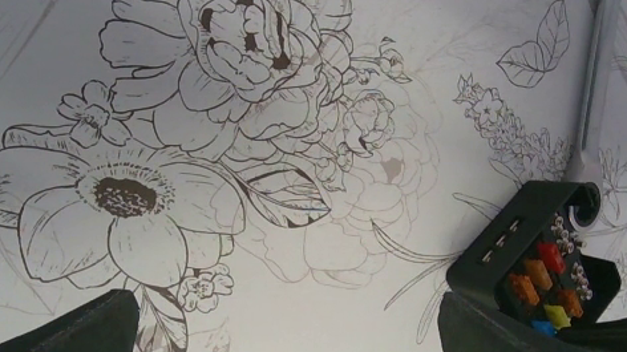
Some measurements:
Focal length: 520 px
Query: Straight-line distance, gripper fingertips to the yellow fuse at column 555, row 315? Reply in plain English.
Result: I estimate 0.208 m.
